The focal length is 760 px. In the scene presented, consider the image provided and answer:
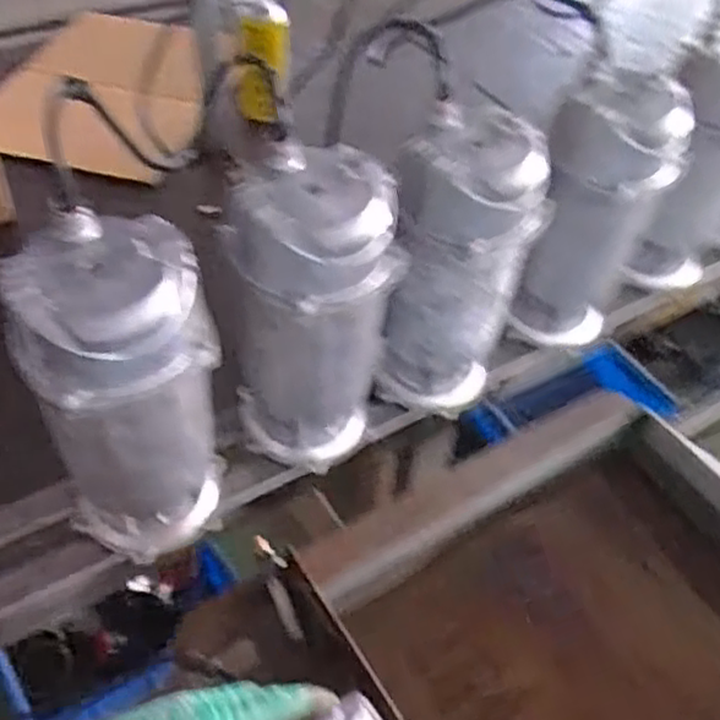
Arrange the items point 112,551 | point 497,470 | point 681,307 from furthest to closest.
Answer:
1. point 681,307
2. point 497,470
3. point 112,551

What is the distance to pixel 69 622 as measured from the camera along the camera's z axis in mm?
1387

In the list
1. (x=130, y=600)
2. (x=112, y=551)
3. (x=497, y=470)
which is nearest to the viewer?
(x=112, y=551)

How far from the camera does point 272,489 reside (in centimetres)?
75.4

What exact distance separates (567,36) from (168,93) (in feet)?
2.076

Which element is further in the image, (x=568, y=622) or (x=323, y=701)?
(x=568, y=622)

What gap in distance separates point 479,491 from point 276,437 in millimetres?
209

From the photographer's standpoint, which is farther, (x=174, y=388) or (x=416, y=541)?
(x=416, y=541)

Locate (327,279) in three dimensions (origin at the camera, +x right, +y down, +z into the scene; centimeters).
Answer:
(-2.5, -6.2, 58.5)

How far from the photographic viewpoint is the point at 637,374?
1.610 meters

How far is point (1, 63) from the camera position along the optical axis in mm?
1380

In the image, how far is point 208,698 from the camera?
465mm

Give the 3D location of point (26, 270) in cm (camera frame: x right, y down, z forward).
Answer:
(-21.8, -5.9, 49.6)

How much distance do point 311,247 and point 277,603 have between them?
0.291 m

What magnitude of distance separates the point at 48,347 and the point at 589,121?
1.721 ft

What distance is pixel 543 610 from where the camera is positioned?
2.681 feet

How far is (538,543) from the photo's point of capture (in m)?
0.832

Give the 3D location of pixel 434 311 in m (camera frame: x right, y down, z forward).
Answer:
(0.070, -0.046, 0.717)

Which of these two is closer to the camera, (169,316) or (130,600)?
(169,316)

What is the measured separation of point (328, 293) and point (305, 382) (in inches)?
4.24

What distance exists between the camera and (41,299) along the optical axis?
477mm

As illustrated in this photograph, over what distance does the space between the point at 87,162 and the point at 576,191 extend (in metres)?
0.680

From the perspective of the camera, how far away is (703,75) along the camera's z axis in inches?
29.09
